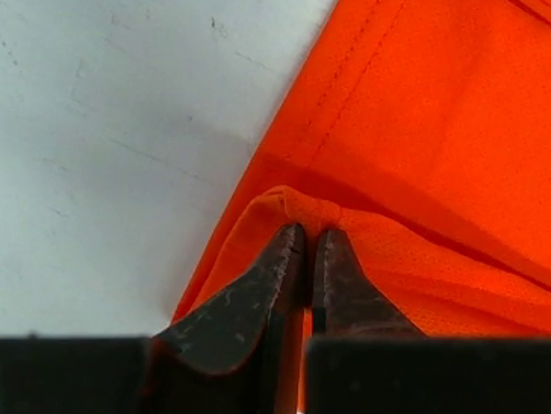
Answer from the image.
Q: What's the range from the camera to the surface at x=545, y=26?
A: I'd say 15.9 centimeters.
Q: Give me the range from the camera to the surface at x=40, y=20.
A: The surface at x=40, y=20 sits about 17.2 centimeters away.
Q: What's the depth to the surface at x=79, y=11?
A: The surface at x=79, y=11 sits about 17.1 centimeters away.
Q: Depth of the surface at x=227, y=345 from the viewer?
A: Roughly 7.9 centimeters.
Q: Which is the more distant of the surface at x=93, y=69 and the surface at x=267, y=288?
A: Probably the surface at x=93, y=69.
